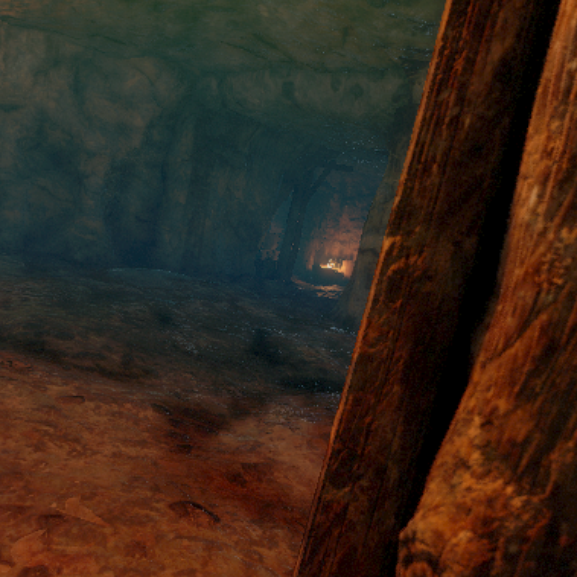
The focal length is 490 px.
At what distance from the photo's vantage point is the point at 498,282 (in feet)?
2.29

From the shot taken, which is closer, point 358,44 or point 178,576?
point 178,576

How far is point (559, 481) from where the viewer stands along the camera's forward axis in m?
0.54

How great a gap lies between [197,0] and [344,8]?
97.2 inches

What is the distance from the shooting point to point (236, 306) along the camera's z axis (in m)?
9.89

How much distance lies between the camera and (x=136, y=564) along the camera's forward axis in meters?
2.25

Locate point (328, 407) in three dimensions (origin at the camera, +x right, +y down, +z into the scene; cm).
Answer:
(36, 116, 484)

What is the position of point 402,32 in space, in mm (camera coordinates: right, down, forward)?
(1771, -4065, 7874)

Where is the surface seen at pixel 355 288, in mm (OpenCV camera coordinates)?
(1331, -8, 10247)

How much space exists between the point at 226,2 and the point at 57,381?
6.96 metres

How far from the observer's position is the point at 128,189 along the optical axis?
514 inches

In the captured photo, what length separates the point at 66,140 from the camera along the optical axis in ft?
37.5

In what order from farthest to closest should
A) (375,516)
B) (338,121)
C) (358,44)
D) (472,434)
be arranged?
(338,121) → (358,44) → (375,516) → (472,434)

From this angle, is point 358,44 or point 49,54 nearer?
point 358,44

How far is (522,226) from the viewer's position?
2.11 ft

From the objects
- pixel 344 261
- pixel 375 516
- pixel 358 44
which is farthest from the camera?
pixel 344 261

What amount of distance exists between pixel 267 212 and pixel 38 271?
8188 millimetres

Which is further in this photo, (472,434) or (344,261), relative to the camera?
(344,261)

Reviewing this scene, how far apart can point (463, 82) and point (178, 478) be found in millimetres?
3007

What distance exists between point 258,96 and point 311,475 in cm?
1013

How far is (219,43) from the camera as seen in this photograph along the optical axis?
32.7 feet

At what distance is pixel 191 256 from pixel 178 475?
10.5m

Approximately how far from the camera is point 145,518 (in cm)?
260
